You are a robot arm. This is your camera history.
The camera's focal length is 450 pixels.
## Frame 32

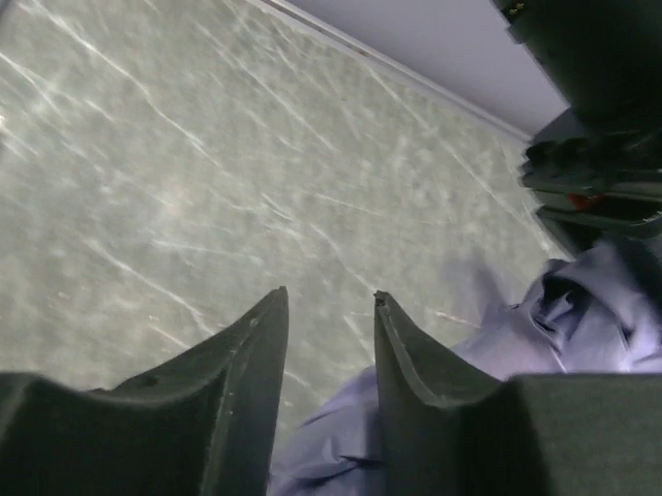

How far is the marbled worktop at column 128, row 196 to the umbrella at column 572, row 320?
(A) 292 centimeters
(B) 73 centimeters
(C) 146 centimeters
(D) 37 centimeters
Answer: (D)
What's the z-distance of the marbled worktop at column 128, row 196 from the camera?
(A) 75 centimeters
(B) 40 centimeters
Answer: (B)
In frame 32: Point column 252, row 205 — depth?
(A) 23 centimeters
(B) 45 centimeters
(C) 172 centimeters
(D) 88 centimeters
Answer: (B)
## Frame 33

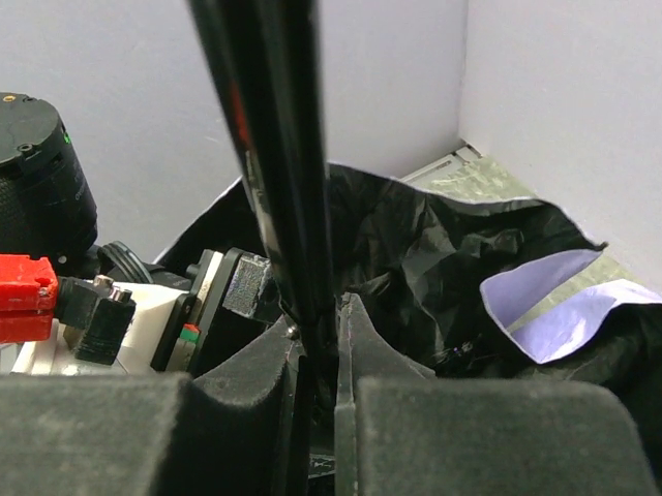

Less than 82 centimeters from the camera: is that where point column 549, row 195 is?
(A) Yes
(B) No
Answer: (A)
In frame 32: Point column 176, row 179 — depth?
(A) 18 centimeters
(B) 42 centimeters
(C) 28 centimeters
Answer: (B)
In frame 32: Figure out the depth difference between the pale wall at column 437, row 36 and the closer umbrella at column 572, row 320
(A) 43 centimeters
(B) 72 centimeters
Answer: (A)
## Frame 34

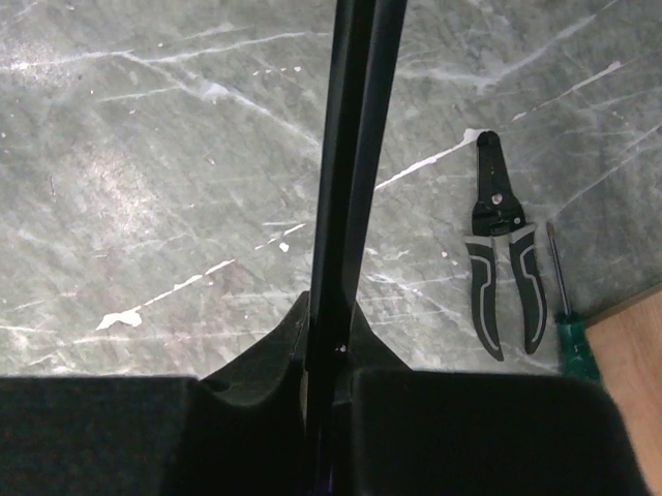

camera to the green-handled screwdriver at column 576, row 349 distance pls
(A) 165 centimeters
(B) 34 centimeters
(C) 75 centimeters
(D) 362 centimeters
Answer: (B)
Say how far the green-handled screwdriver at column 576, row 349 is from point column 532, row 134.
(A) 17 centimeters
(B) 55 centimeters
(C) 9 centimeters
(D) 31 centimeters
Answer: (A)
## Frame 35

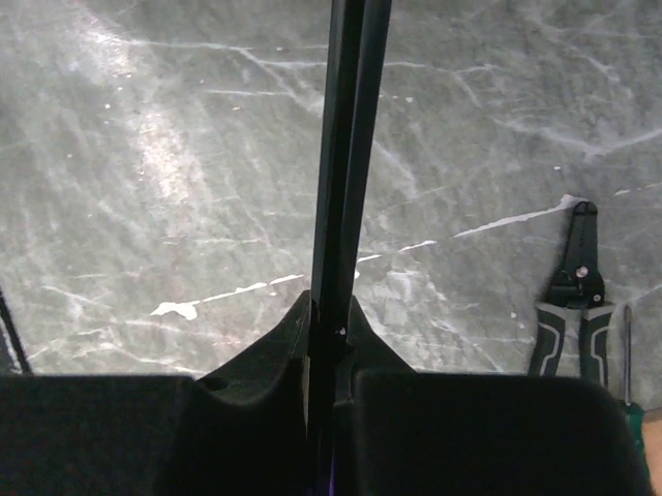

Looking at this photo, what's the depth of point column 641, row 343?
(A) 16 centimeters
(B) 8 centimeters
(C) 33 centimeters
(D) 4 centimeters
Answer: (C)
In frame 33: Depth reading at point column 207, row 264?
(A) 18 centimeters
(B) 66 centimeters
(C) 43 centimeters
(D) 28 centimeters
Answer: (A)
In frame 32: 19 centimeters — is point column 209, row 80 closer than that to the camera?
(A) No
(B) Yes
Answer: (A)
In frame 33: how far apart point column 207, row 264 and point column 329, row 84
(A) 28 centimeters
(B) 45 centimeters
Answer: (B)
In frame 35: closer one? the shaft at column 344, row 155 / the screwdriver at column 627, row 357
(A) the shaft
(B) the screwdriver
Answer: (A)
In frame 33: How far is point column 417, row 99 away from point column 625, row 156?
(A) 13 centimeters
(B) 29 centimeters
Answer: (B)
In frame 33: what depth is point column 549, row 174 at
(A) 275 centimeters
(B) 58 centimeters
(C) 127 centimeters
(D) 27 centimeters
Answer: (B)
